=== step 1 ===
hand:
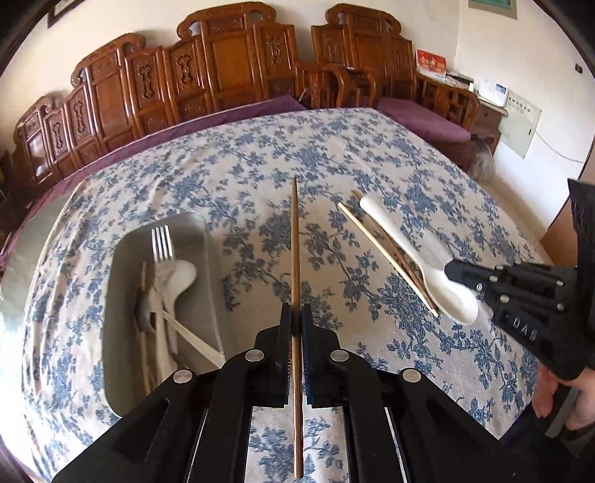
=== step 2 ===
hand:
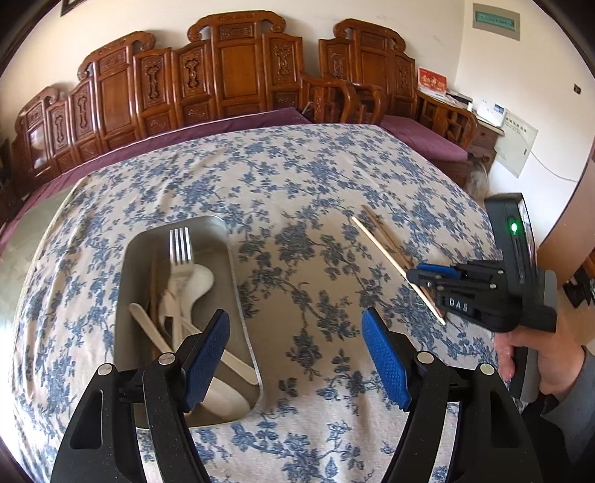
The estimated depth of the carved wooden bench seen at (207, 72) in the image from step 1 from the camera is 35.5in.
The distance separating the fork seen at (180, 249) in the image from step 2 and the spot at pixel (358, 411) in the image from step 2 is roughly 9.3in.
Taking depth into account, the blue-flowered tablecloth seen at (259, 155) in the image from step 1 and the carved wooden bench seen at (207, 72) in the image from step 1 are 37.2in apart.
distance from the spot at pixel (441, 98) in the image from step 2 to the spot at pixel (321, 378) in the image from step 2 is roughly 73.8in
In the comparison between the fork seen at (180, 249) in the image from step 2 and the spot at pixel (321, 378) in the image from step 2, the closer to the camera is the spot at pixel (321, 378) in the image from step 2.
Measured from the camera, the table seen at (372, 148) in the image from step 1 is 17.5in away.
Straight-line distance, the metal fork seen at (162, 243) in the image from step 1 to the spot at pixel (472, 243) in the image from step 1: 16.2in.
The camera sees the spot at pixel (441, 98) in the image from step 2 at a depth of 47.6in.
